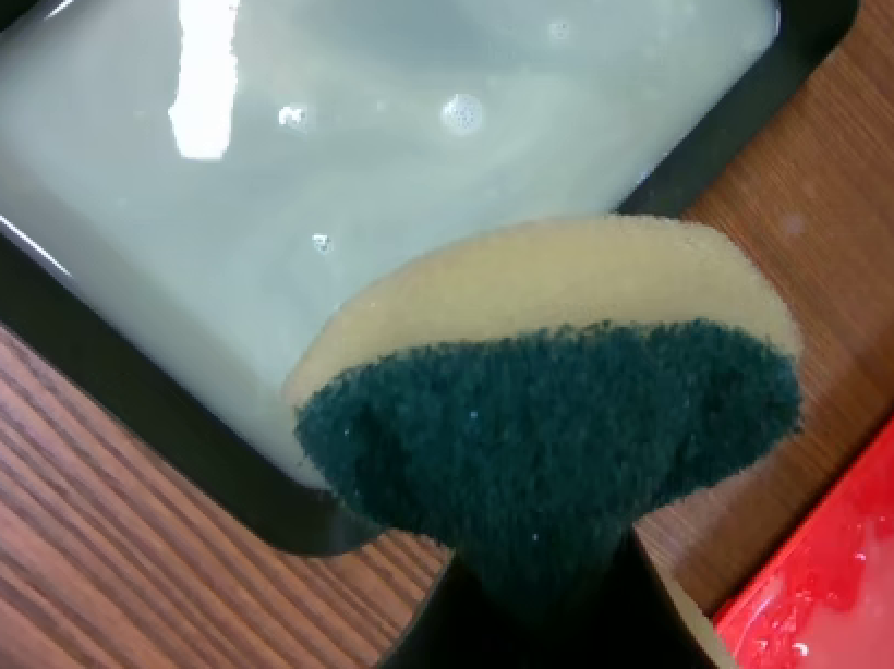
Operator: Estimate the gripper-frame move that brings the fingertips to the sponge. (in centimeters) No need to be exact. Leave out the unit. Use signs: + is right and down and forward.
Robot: (+0, -4, -2)
